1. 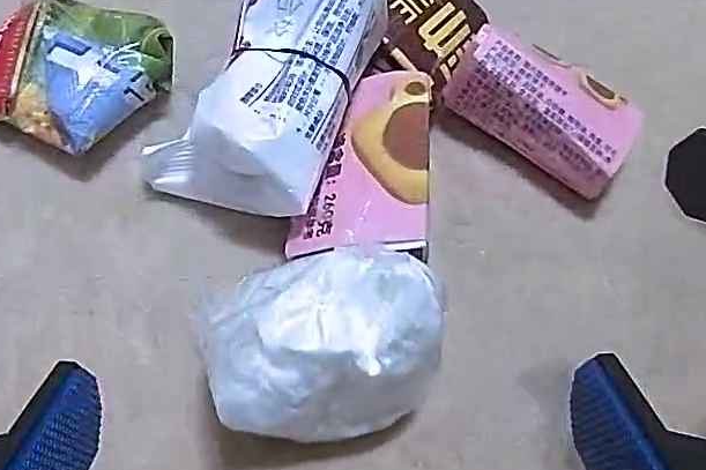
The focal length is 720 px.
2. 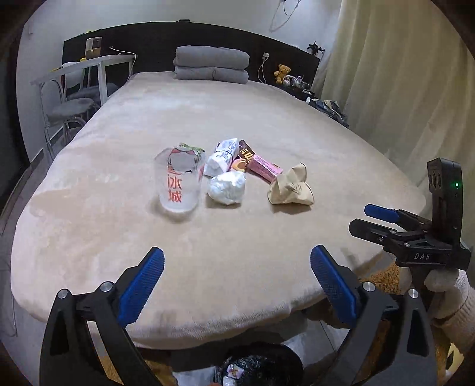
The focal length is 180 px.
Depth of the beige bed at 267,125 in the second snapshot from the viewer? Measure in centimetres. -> About 58 centimeters from the camera.
